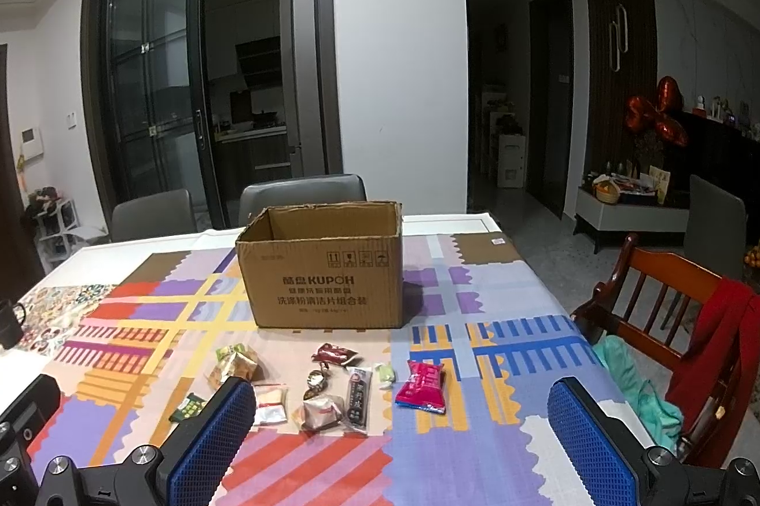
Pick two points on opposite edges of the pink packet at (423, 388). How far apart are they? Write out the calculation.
Physical size ≈ 5.7 cm
Edge pixels: (419, 409), (429, 362)
Apparent size = √((429 − 419)² + (409 − 362)²) = 48 px
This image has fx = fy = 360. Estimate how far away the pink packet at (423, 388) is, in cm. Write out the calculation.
Distance from the camera = focal length × physical size ÷ apparent size = 360 × 5.7 ÷ 48 = 42.8 cm
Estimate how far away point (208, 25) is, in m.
2.772
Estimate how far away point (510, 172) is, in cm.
366.1
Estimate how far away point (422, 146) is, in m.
1.600
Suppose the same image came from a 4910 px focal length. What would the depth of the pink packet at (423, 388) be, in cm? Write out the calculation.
Distance from the camera = focal length × physical size ÷ apparent size = 4910 × 5.7 ÷ 48 = 583.1 cm
